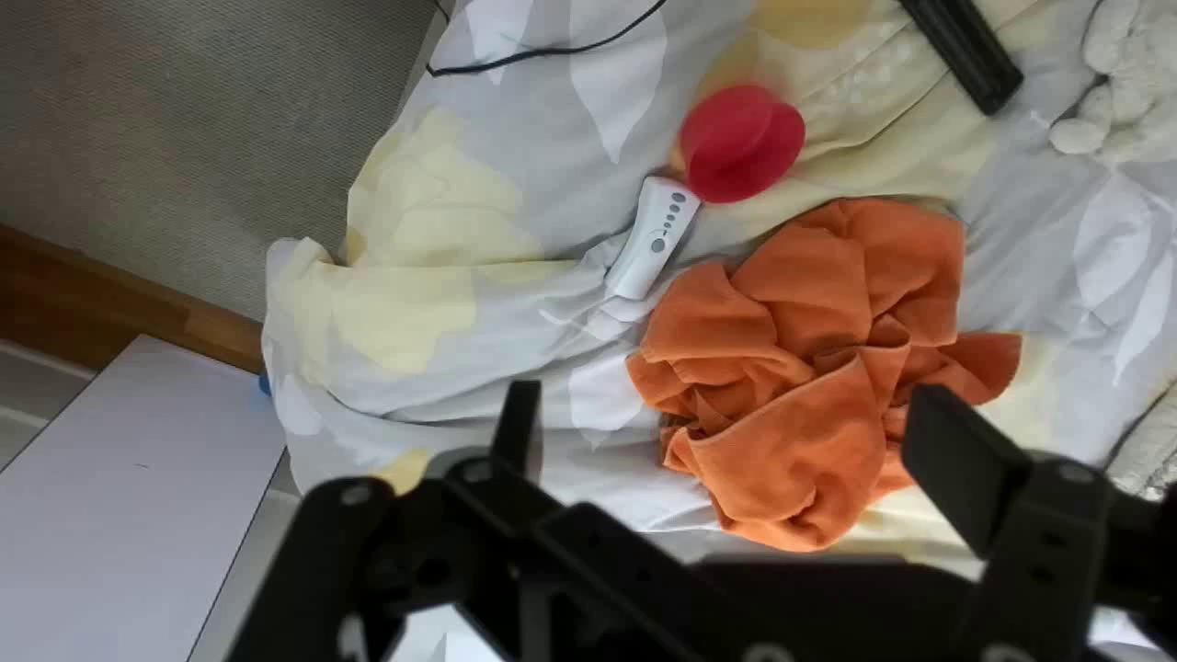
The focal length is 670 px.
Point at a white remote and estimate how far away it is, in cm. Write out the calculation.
Location: (668, 203)
Edges: (630, 298), (676, 181)
Span in the image = sqrt((676 - 630)^2 + (298 - 181)^2) = 126 px
True span: about 13.0 cm
Depth = focal length * true span / span in the image = 670 * 13.0 / 126 = 69.1 cm
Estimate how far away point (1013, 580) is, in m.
0.083
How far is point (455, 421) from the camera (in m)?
0.747
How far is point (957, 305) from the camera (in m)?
0.804
